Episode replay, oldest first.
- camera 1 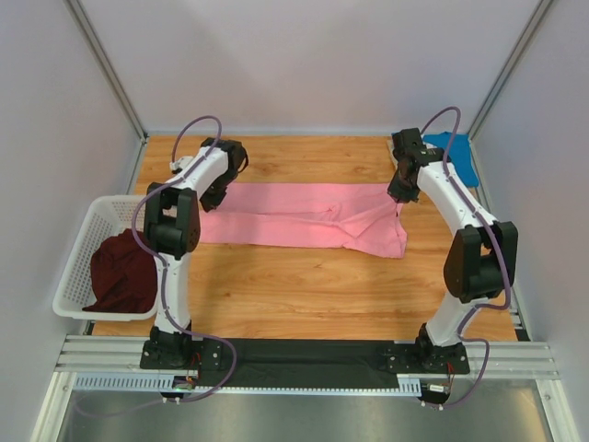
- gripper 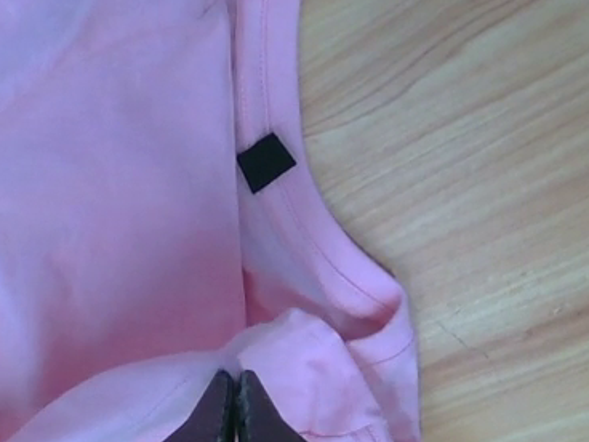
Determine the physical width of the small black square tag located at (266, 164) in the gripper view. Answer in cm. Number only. 2.0
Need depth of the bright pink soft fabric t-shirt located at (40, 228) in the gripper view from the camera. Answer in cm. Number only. 25.7
